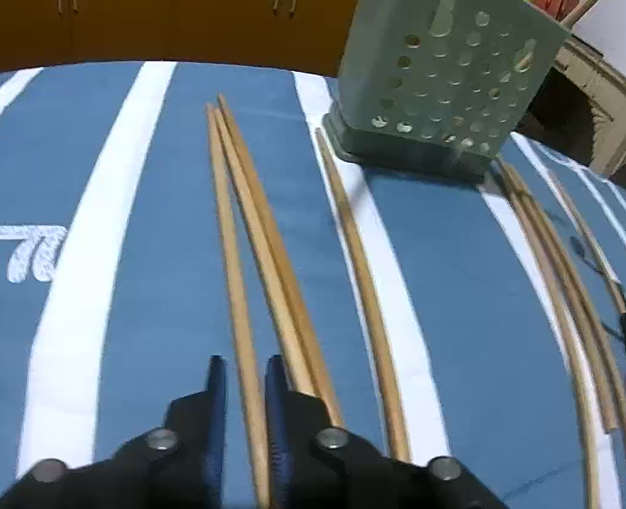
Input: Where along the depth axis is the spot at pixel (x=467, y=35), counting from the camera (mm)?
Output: 171 millimetres
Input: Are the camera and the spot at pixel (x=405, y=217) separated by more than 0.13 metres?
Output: Yes
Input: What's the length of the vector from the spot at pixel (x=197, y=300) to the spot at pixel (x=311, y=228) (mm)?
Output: 70 millimetres
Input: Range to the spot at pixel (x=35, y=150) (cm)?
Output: 17.5 centimetres
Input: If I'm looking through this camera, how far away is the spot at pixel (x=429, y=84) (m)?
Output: 0.199 metres
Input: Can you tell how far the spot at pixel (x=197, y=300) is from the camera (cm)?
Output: 14.2 centimetres
